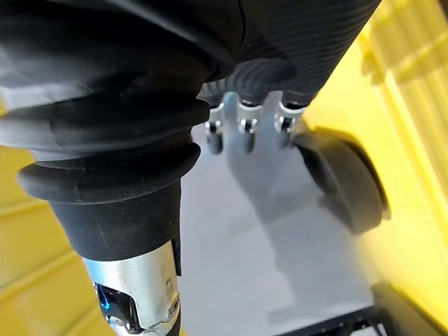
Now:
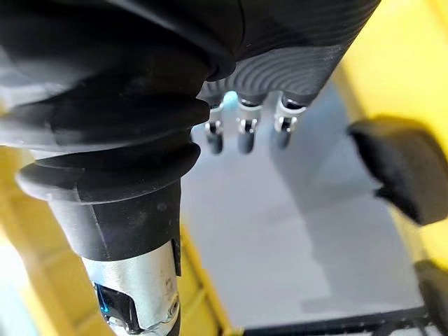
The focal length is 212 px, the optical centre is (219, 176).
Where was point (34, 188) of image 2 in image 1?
on the gripper
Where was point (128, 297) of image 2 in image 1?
on the gripper
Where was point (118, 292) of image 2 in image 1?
on the gripper
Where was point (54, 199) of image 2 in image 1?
on the gripper
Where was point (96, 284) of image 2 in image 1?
on the gripper
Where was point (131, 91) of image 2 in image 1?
on the gripper
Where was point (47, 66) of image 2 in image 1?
on the gripper
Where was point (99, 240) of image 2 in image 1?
on the gripper
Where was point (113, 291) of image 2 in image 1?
on the gripper
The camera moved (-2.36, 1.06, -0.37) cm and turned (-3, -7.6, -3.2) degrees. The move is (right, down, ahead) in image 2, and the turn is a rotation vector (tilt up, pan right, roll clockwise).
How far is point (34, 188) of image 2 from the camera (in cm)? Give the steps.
Match in image 1: it moves with the camera, so can't triangulate
Depth ~ 5.8 cm
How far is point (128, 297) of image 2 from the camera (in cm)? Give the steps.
Match in image 1: it moves with the camera, so can't triangulate
Depth ~ 8.6 cm
